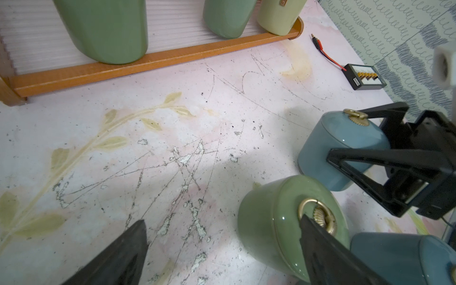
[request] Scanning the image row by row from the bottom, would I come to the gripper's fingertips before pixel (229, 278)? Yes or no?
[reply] No.
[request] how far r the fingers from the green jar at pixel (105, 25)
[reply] Estimated at 186 mm.
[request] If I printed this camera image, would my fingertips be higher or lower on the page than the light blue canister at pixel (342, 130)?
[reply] In the camera image, the fingertips appear lower than the light blue canister at pixel (342, 130).
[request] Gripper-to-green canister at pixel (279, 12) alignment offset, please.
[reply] Roughly 102 mm right and 150 mm up.
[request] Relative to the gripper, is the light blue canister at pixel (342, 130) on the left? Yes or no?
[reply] no
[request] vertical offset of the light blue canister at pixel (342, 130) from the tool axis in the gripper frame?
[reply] I'd say 14 mm up.
